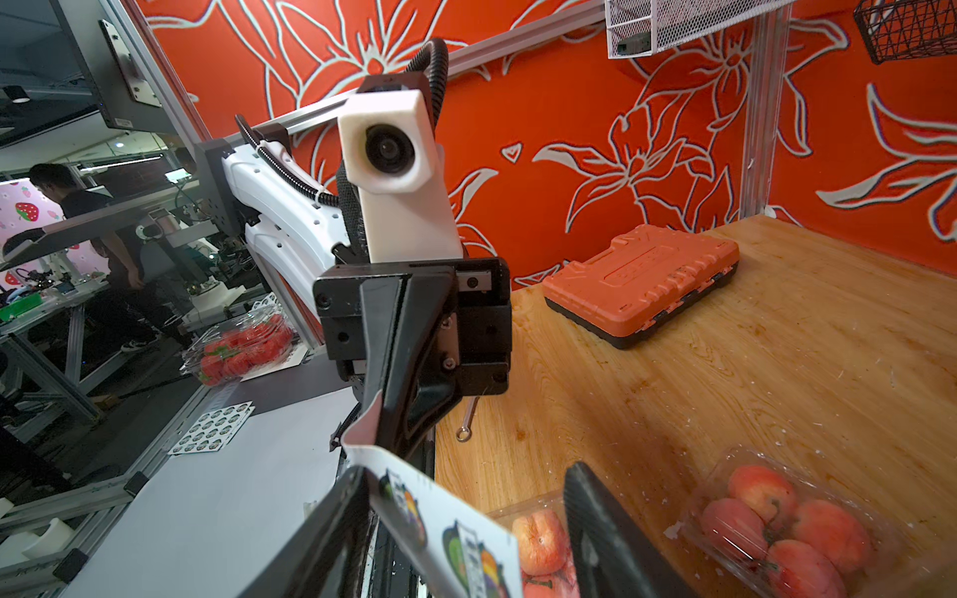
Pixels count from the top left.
Let me know the depth of the white sticker strip seen at [446, 518]. Round it.
7 centimeters from the camera.

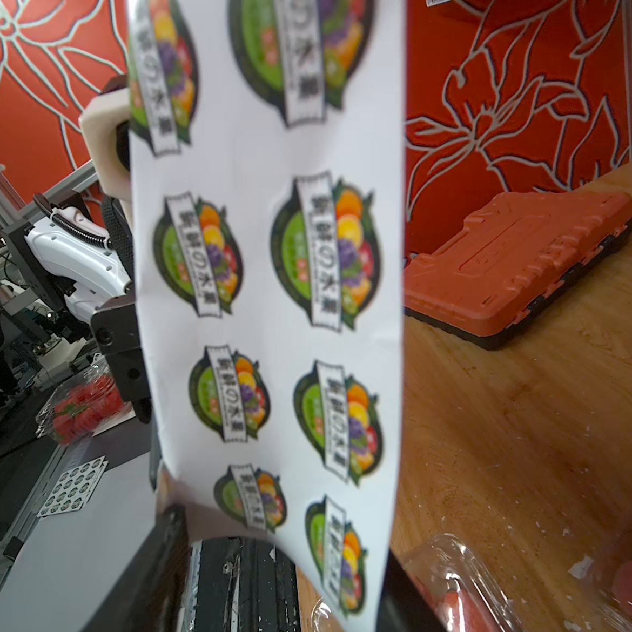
Let me know the depth of the white paper sticker sheet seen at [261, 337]. Round it.
8 centimeters from the camera.

